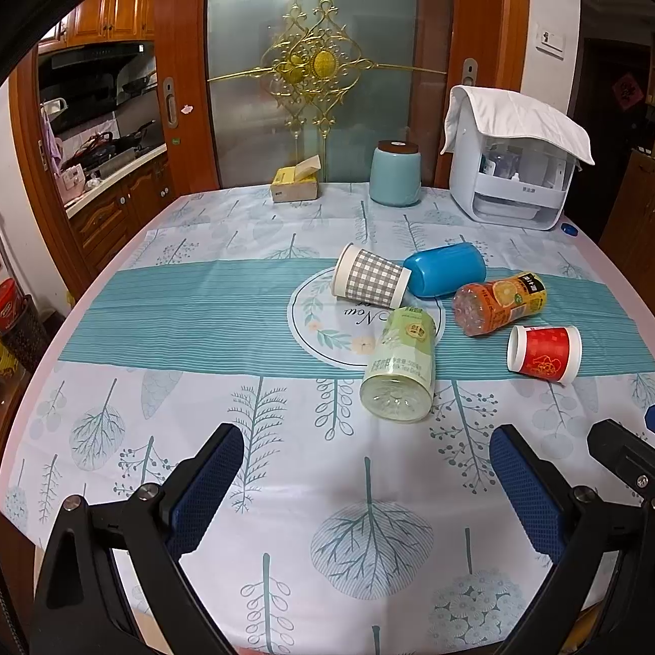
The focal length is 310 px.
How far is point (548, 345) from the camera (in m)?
0.292
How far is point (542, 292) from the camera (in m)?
0.361
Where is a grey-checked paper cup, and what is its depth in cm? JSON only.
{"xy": [371, 277], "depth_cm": 35.8}
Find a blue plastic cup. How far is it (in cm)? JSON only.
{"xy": [446, 269], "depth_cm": 38.6}
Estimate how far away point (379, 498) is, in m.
0.241
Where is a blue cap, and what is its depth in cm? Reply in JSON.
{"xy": [570, 230], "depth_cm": 62.7}
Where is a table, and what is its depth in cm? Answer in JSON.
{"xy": [606, 267], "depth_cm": 53.9}
